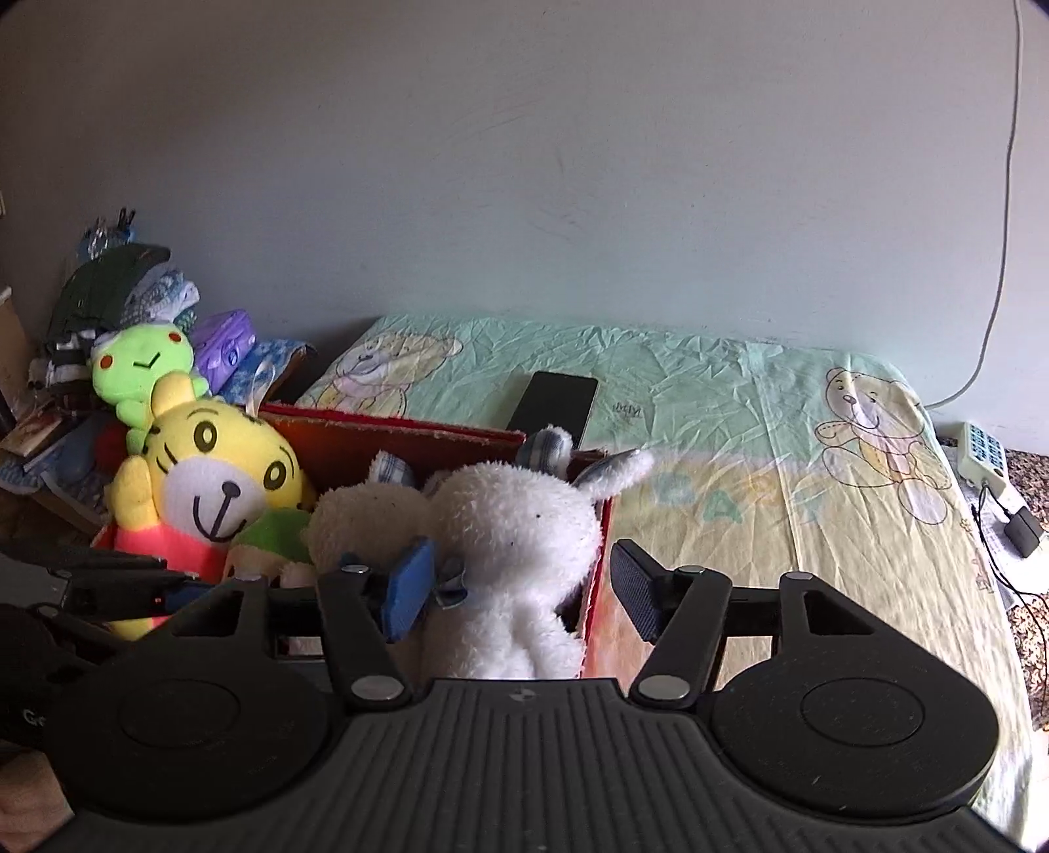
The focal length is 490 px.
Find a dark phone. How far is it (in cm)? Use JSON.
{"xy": [555, 398], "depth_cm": 50.8}
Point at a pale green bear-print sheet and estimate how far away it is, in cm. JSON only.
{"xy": [806, 460], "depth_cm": 42.8}
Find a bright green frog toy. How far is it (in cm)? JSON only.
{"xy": [129, 359], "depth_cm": 42.0}
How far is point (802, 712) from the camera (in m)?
0.05
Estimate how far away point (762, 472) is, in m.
0.42
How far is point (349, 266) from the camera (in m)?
0.68
